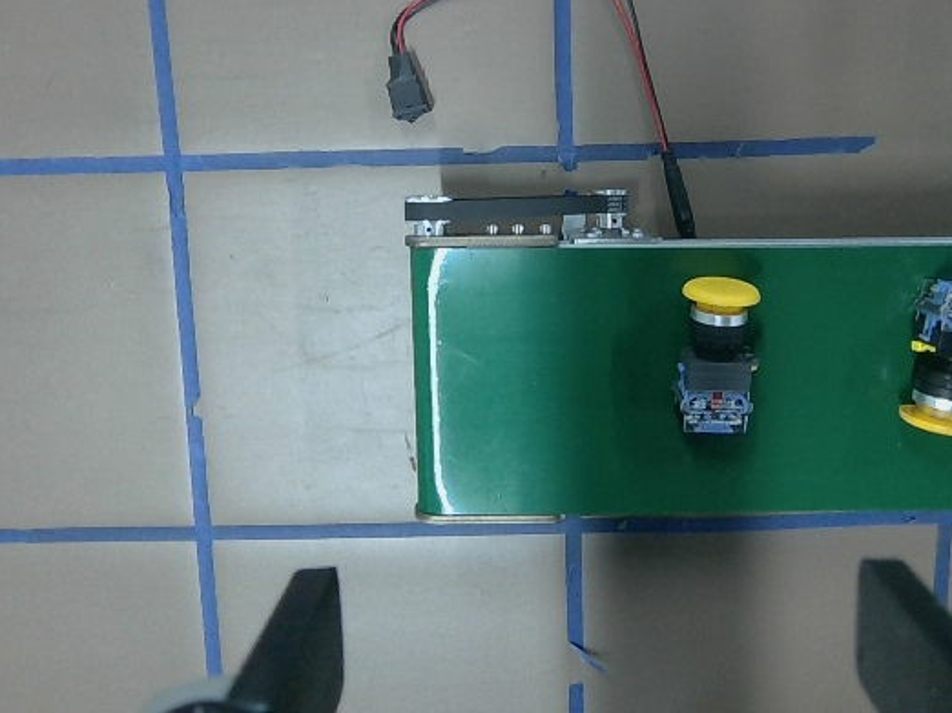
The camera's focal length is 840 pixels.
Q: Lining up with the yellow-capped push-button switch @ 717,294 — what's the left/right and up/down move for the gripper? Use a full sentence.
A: Getting the TCP in line with the yellow-capped push-button switch @ 717,294 takes 8.8 cm to the right and 1.9 cm up.
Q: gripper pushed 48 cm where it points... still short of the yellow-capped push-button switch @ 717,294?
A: no
